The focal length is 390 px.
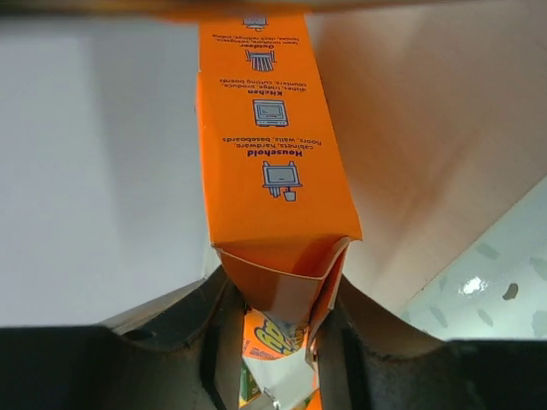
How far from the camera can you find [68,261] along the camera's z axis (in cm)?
51.5

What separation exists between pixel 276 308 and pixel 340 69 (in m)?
0.128

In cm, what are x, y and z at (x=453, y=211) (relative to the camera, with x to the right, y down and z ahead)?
(7.5, 0.3, 15.9)

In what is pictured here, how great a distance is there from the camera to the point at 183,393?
55mm

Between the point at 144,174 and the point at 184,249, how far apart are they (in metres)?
0.196

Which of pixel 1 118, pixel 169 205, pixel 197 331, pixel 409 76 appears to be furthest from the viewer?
pixel 169 205

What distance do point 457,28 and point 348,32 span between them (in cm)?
5.5

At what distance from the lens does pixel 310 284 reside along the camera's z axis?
99 millimetres

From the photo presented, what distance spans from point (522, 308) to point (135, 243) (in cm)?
48.6

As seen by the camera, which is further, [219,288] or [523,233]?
[523,233]

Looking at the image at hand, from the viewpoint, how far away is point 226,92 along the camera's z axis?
0.118 meters

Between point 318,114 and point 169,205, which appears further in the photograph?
point 169,205

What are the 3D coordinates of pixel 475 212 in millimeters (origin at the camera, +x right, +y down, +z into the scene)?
(79, 3, 151)

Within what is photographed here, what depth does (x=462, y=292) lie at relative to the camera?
0.247m

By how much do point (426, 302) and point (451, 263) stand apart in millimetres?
119

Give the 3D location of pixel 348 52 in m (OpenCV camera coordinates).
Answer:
(0.035, -0.071, 0.183)

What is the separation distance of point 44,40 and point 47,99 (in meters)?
0.055

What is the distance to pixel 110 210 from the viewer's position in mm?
494

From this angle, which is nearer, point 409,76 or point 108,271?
point 409,76

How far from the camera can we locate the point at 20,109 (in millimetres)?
350

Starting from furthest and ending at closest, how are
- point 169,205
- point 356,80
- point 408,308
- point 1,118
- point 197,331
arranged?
1. point 169,205
2. point 1,118
3. point 408,308
4. point 356,80
5. point 197,331

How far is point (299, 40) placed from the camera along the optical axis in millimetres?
133

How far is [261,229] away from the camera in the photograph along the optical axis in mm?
93
